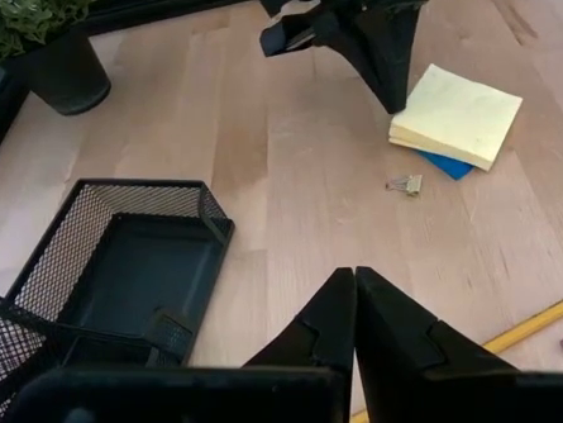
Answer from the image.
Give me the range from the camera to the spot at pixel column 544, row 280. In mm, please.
227 mm.

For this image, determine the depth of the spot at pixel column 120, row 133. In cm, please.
40.8 cm.

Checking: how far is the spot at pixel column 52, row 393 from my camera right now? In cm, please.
3.6 cm.

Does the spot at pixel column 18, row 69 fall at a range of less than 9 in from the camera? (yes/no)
No.

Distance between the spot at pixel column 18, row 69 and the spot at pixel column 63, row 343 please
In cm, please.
27.2 cm.

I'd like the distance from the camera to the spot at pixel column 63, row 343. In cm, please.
24.6 cm.

